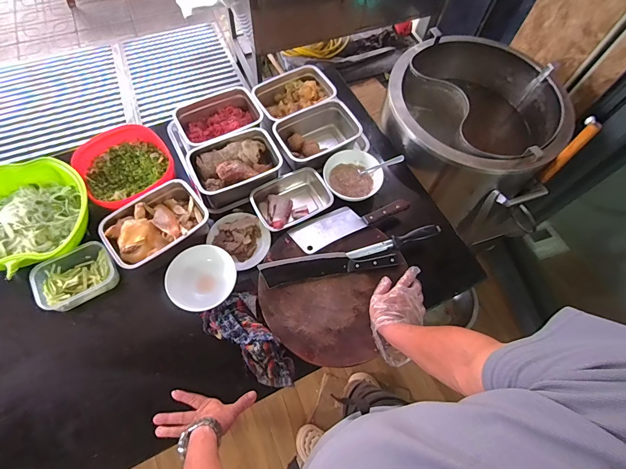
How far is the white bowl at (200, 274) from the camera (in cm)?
76.2
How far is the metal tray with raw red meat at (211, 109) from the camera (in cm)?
92.9
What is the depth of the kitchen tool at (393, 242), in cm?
79.7
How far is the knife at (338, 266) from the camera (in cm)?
76.9
